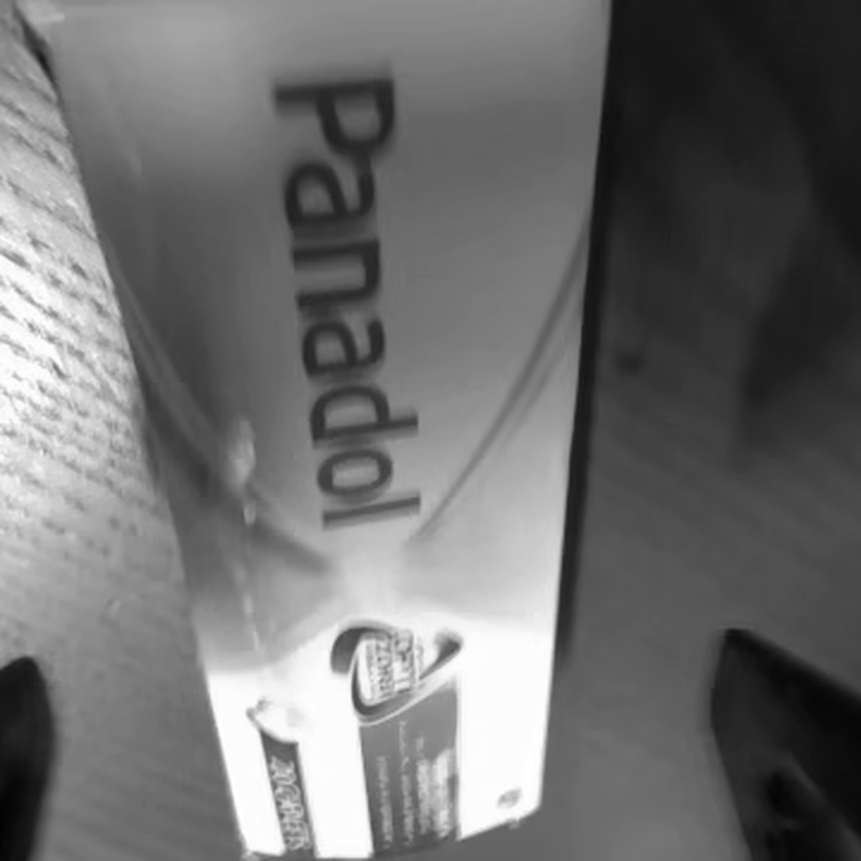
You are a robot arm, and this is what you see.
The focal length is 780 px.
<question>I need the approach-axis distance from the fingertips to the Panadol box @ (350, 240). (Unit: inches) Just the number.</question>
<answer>0.3</answer>
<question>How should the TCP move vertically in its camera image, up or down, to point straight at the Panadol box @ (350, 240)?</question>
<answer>up</answer>
